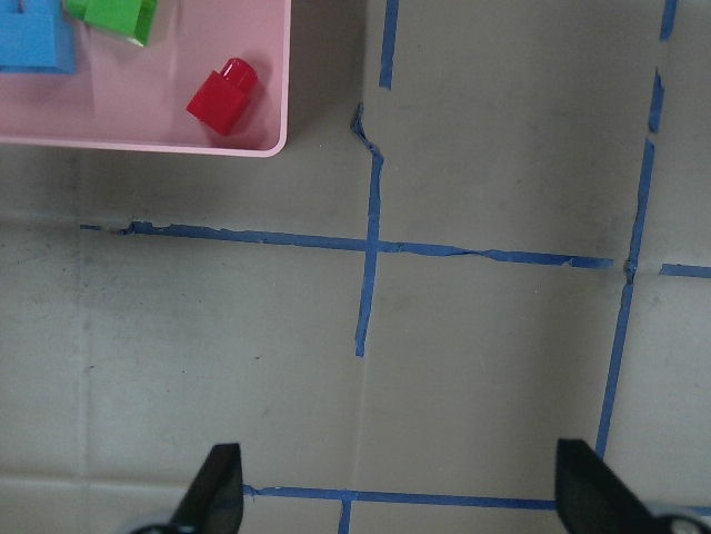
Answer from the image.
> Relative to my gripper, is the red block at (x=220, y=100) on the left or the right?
Left
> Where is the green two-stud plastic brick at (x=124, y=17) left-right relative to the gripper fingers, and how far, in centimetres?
18.6 centimetres to the left
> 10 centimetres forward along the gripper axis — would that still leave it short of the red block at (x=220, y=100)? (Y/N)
Y
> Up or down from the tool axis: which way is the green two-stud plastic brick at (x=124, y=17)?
Up
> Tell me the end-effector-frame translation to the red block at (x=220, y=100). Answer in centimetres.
12.0 centimetres to the left; 16.1 centimetres up; 25.2 centimetres forward
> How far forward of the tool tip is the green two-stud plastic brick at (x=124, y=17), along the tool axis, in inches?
Around 9.5 inches
